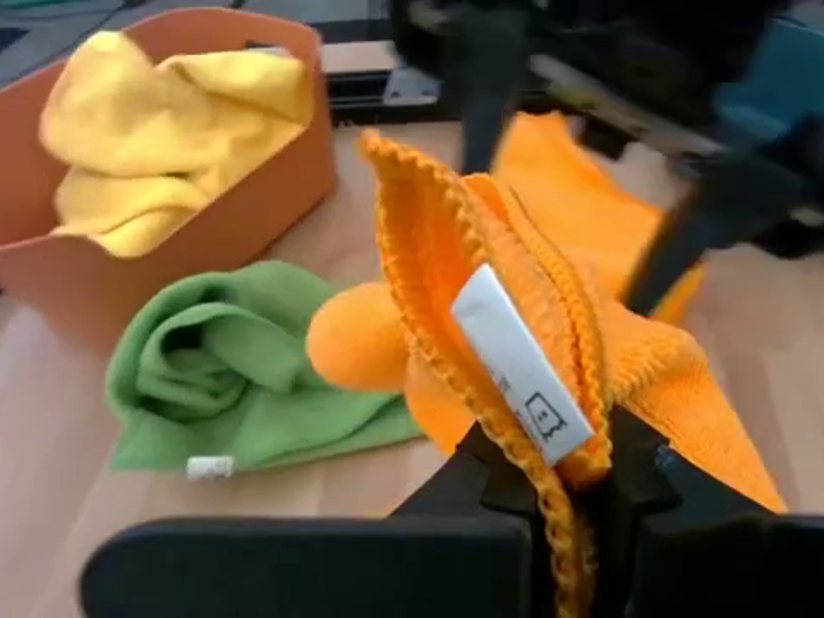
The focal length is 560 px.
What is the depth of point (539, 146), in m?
0.466
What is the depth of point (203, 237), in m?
0.372
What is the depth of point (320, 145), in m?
0.443
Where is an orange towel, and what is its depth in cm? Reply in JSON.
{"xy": [460, 224], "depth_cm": 8.5}
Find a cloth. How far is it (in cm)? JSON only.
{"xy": [217, 387], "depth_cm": 32.5}
